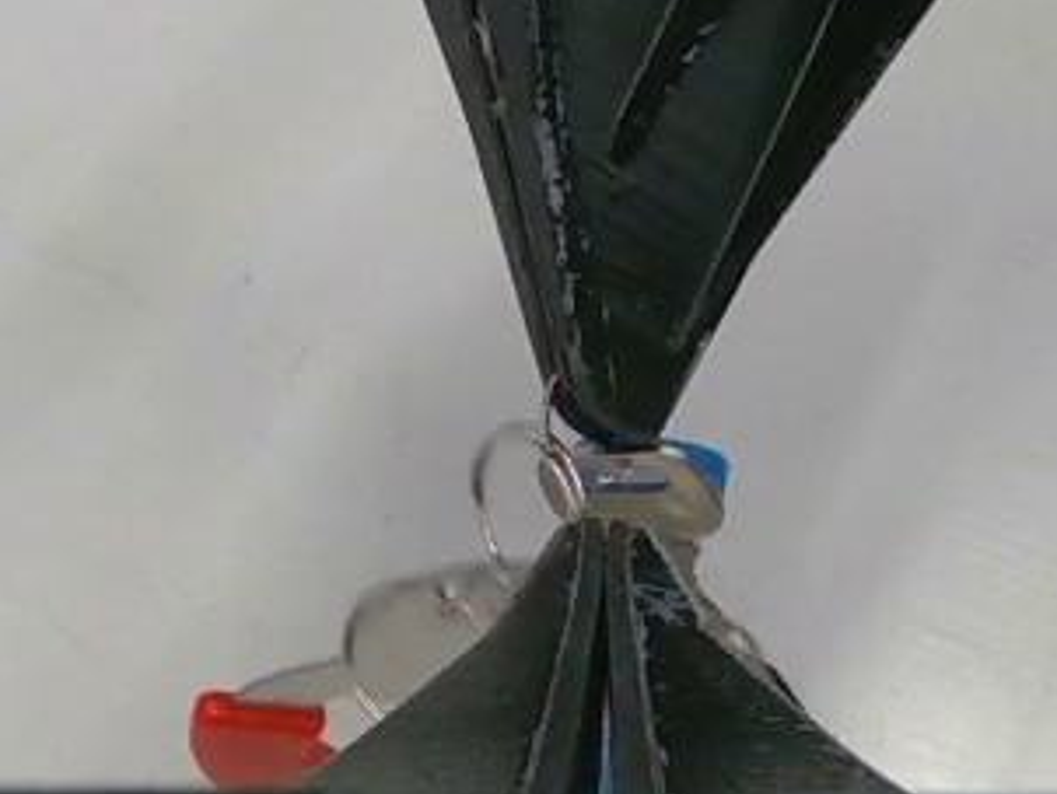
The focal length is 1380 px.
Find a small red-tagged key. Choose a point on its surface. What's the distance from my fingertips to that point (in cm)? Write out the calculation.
Where the fingertips would meet: pixel (601, 554), depth ~ 14.9 cm
Small red-tagged key: pixel (253, 743), depth ~ 20.8 cm
Forward = object depth - fingertip depth = 20.8 - 14.9 = 5.9 cm
Right of the fingertips ~ -5.3 cm
Down from the fingertips ~ 3.6 cm
Straight-line distance = sqrt(forward**2 + right**2 + down**2) = sqrt(5.9**2 + (-5.3)**2 + 3.6**2) = 8.7 cm
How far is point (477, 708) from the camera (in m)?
0.094
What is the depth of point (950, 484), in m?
0.344
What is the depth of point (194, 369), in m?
0.391
